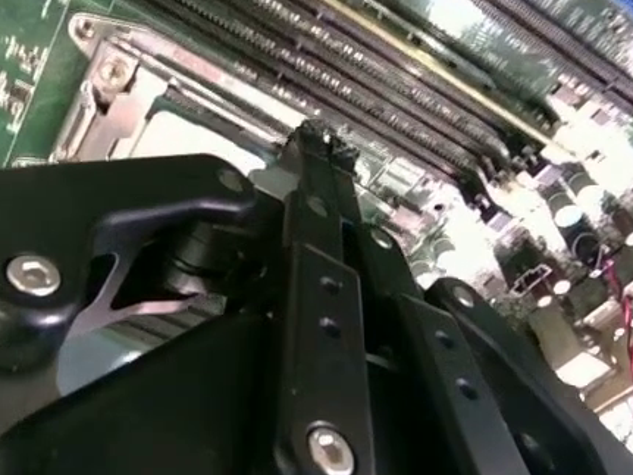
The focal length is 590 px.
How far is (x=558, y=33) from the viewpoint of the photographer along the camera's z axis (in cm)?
15.5

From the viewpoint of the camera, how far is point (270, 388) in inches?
2.82

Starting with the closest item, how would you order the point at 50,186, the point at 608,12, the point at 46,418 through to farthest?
the point at 46,418
the point at 50,186
the point at 608,12

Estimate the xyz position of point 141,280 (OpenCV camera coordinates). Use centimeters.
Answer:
(-3.2, 0.8, 10.5)

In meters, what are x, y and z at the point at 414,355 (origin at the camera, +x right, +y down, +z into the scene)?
(0.014, 0.017, 0.089)

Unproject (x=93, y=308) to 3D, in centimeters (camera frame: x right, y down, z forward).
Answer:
(-3.6, 1.1, 9.1)

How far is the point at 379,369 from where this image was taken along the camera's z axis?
9.3cm

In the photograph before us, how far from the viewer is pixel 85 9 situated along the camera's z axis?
0.15 meters

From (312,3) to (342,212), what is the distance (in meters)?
0.06

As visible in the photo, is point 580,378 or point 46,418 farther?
point 580,378

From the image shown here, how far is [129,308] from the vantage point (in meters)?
0.10

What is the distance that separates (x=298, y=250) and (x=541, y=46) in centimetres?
10.3

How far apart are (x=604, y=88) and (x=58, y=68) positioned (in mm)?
157

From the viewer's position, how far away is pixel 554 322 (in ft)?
0.74

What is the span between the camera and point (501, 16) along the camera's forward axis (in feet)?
0.50

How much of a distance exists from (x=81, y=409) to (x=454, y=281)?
8.5cm

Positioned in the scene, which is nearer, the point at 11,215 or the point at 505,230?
the point at 11,215

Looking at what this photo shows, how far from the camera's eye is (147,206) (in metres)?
0.09

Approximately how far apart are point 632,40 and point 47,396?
174 mm

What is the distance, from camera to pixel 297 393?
6.9 cm

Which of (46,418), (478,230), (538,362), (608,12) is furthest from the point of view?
(478,230)

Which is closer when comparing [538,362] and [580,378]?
[538,362]

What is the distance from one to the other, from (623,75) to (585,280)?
0.281 ft
